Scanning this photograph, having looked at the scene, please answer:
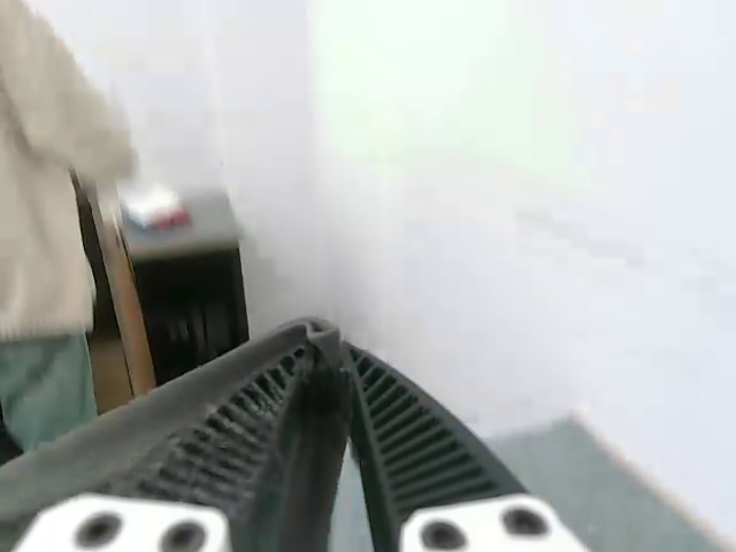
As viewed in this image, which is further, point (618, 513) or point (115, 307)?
point (115, 307)

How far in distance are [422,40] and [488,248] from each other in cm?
30.9

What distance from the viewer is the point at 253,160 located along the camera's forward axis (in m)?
1.448

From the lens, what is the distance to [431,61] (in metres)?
0.732

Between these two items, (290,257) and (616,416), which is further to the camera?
(290,257)

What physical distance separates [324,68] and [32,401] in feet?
2.783

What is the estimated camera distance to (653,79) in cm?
44.1

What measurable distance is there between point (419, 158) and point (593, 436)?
463mm

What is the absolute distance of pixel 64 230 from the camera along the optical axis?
91.5 centimetres

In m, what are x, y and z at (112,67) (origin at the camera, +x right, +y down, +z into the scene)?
(-0.644, -0.520, 1.354)

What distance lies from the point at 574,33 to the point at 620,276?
24.0 centimetres

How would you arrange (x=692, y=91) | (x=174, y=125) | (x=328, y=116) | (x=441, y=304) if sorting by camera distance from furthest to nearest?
(x=174, y=125) > (x=328, y=116) > (x=441, y=304) > (x=692, y=91)

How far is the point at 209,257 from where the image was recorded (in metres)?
1.630

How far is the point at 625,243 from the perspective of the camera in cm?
50.7

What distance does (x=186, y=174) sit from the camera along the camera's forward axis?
1.498 metres

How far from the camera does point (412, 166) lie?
853 mm

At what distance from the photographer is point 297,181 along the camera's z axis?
1.468m

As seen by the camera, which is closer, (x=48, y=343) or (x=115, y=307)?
(x=48, y=343)

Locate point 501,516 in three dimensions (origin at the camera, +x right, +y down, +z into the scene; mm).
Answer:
(20, 36, 77)

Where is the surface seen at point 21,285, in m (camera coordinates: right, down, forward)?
(-0.557, 0.028, 0.858)

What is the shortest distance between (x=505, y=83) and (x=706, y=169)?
255 mm

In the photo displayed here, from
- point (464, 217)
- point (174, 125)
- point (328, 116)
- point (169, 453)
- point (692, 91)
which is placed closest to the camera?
point (169, 453)

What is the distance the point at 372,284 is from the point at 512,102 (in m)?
0.597
